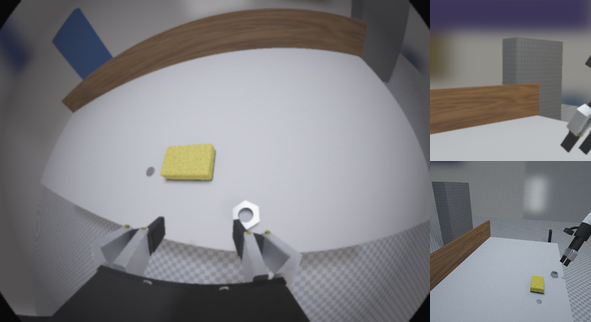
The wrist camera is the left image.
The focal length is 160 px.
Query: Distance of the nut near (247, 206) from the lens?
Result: Around 0.227 metres.
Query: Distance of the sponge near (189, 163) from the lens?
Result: Around 0.281 metres.
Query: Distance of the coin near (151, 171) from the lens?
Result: Around 0.334 metres.
